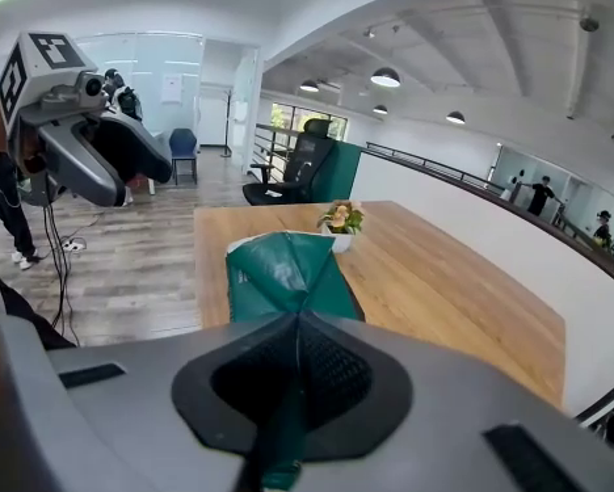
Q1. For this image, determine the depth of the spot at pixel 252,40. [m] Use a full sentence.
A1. The camera is separated from the spot at pixel 252,40 by 2.19 m.

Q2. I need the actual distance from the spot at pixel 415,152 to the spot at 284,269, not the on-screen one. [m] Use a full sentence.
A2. The real-world distance between the spot at pixel 415,152 and the spot at 284,269 is approximately 6.76 m.

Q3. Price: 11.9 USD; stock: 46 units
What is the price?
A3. The price is 11.9 USD.

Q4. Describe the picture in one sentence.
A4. A robot gripper holds a green item at a wooden table with a small potted plant, in a bright room with chairs and a few people in the background.

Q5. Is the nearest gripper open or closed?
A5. Closed on a green item

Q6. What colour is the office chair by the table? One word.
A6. Black

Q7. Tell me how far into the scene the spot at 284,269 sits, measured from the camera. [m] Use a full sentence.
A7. The spot at 284,269 appears at a camera distance of 0.13 m.

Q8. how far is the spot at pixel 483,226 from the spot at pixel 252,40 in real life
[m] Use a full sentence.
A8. The distance separating the spot at pixel 252,40 and the spot at pixel 483,226 is roughly 4.08 m.

